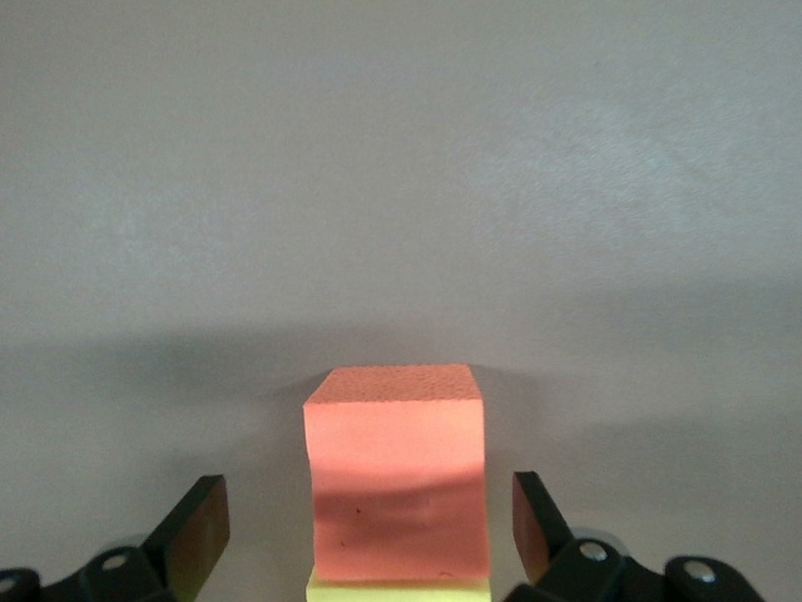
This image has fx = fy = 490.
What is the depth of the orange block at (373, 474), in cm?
16.2
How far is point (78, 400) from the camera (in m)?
0.227
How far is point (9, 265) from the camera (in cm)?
22.4
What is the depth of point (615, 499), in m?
0.218
